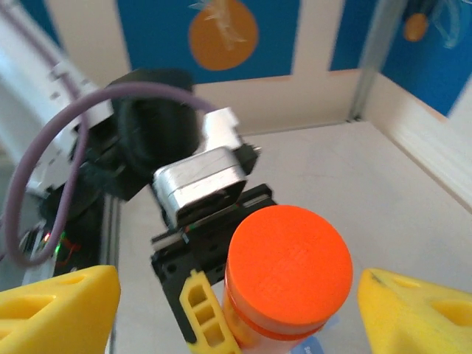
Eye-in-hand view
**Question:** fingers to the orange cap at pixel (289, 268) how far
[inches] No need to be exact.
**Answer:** 1 inch

